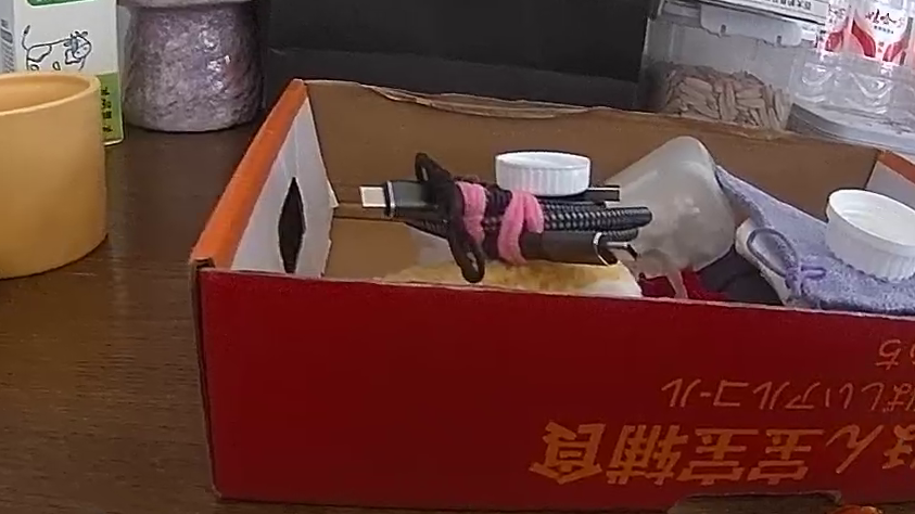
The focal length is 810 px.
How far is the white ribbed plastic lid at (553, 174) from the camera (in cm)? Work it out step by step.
Physical size ≈ 2.9 cm
Endpoints: (495, 174), (589, 174)
Size in pixels = 589 − 495 = 94 px
Distance from the camera = focal length × physical size / size in pixels = 810 × 2.9 / 94 = 25.0 cm
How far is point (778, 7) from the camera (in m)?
0.449
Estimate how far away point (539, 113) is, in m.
0.390
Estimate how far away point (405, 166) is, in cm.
40.1
